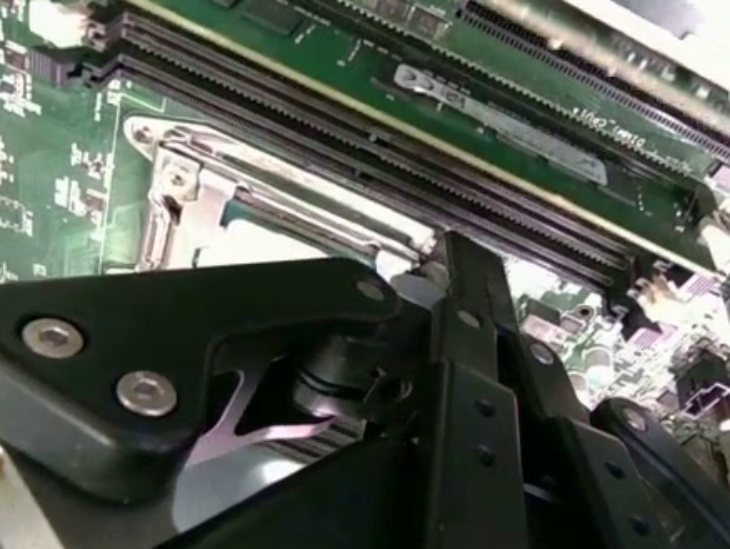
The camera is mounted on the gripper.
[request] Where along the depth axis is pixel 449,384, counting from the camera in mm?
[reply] 93
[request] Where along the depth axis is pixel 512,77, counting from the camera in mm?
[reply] 144
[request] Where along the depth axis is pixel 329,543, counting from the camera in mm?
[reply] 70
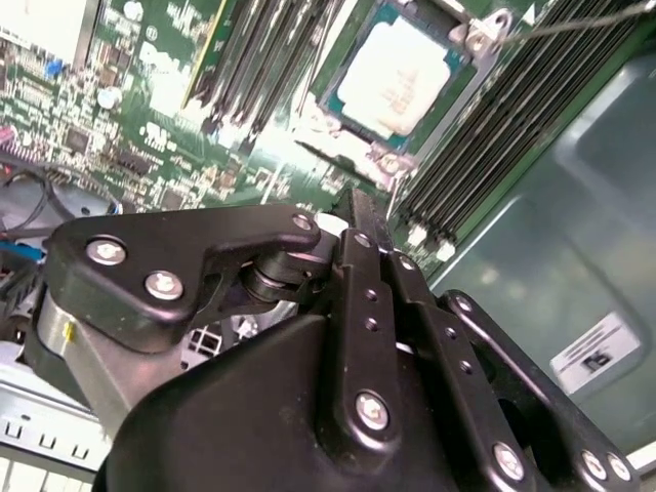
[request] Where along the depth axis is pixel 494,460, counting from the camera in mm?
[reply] 66
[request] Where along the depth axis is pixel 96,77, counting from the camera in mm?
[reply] 205
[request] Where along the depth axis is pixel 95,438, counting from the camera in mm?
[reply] 233
